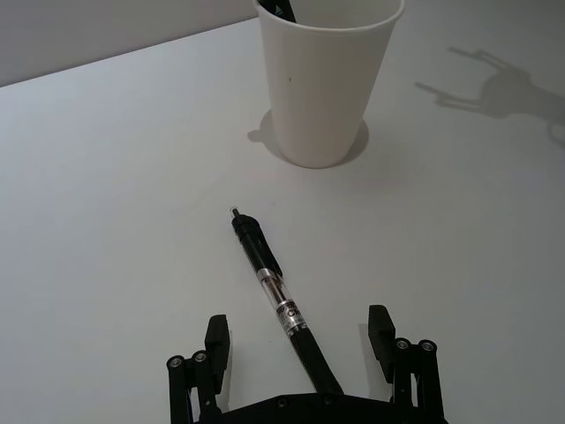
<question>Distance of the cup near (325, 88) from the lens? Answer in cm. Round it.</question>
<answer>21 centimeters</answer>
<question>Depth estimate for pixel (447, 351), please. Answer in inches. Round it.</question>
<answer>8 inches</answer>
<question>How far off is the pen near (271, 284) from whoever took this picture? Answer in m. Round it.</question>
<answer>0.21 meters</answer>
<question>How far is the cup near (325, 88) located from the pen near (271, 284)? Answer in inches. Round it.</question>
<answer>5 inches</answer>
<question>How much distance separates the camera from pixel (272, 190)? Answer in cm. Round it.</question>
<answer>26 centimeters</answer>
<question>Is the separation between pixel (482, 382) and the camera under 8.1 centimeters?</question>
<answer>no</answer>
